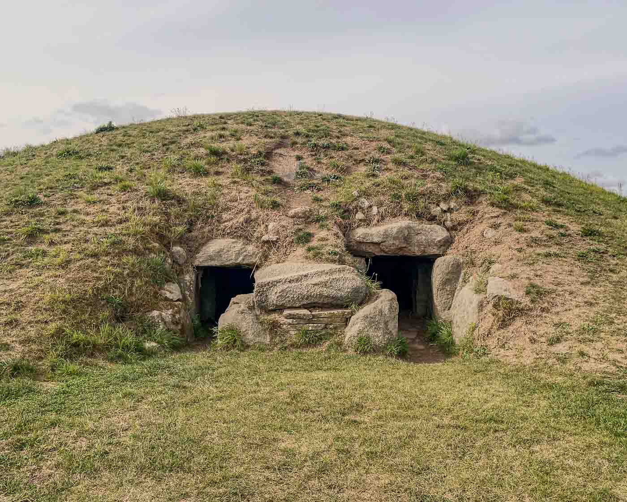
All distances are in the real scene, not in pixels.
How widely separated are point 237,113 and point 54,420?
605 inches

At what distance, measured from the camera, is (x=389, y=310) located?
997cm

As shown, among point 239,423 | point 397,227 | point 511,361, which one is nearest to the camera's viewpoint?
point 239,423

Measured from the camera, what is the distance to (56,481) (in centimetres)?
516

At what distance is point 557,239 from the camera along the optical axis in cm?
1141

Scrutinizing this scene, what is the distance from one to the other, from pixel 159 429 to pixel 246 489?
1785 mm

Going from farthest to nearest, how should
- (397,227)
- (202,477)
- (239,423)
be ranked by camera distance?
(397,227) → (239,423) → (202,477)

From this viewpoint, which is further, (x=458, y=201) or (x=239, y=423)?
(x=458, y=201)

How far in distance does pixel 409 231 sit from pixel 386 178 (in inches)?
100

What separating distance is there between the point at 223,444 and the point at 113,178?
10.2m

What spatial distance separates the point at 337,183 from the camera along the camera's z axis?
45.7 ft

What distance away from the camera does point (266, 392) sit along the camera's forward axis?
7.34m

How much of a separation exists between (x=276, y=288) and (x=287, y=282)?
30cm

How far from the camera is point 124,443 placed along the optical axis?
583 centimetres

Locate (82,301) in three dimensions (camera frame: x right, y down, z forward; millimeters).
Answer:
(-4851, 1068, 9312)

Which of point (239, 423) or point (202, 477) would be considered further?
point (239, 423)

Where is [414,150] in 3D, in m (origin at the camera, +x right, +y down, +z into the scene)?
(3.56, -3.53, 15.56)

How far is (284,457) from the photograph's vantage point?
18.2 feet

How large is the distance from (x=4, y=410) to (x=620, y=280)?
12170 mm

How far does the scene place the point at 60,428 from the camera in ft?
20.1

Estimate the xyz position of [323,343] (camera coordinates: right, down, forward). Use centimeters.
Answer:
(21, 201, 970)

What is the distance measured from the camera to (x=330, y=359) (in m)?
9.12

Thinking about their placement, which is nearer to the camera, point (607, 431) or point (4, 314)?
point (607, 431)
